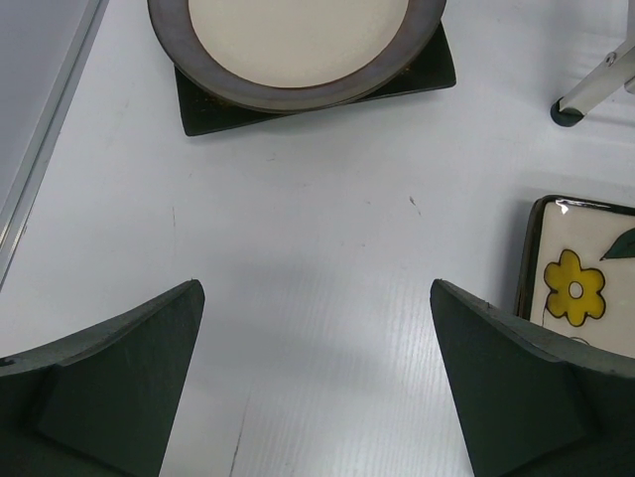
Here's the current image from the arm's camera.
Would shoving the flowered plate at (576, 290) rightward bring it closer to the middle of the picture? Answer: no
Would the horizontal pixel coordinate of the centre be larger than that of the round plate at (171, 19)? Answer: yes
